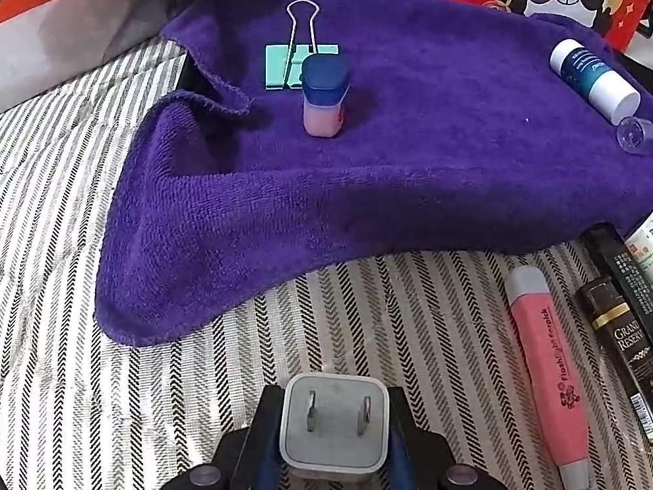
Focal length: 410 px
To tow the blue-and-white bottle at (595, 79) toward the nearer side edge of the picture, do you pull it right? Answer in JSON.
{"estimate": "yes"}
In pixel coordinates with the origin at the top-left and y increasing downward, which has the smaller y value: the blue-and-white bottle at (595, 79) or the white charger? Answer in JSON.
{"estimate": "the blue-and-white bottle"}
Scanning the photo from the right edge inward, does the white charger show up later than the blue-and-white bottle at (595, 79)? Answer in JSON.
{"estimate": "yes"}
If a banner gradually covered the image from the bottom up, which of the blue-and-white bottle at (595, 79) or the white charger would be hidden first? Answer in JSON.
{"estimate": "the white charger"}
